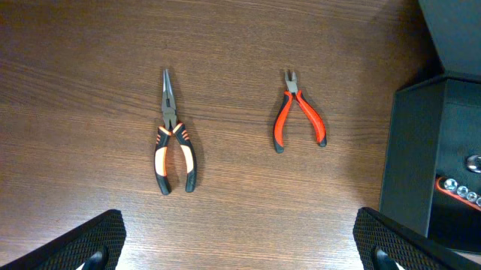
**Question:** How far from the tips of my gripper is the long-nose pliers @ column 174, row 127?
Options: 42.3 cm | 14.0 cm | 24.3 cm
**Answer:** 24.3 cm

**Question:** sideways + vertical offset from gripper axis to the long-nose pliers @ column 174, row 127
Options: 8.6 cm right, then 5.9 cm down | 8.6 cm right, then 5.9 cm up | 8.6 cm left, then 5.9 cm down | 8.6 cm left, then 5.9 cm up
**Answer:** 8.6 cm left, then 5.9 cm down

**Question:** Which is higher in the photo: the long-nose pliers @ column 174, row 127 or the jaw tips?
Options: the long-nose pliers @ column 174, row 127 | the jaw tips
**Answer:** the long-nose pliers @ column 174, row 127

